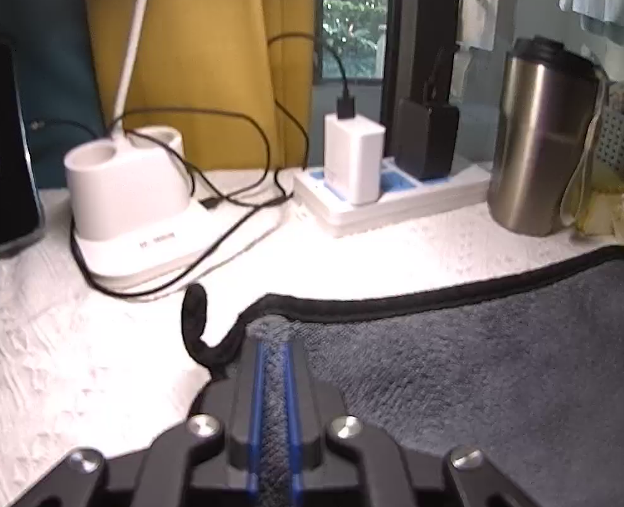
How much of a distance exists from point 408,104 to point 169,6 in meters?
0.205

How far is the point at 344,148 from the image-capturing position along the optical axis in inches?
10.59

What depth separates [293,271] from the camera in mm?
252

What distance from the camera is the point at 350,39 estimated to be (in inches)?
84.83

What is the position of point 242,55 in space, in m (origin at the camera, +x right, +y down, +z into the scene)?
(-0.048, -0.147, 0.257)

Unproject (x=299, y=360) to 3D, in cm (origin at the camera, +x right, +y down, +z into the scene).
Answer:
(-0.3, 3.0, 10.7)

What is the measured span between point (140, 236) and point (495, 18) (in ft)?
7.387

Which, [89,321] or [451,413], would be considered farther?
[89,321]

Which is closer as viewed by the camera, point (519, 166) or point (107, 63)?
point (107, 63)

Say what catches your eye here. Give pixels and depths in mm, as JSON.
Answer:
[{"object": "gray towel", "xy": [492, 385], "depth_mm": 128}, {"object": "desk lamp", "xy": [127, 201], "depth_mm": 245}, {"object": "power strip", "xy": [398, 192], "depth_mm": 303}]

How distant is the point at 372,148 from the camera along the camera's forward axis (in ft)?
0.862

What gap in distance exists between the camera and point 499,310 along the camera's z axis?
154 mm

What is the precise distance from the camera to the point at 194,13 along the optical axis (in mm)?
224

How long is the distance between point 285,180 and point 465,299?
22.7 cm

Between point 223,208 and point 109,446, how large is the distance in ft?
0.693

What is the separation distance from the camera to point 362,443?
7.3 centimetres

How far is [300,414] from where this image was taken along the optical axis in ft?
0.265
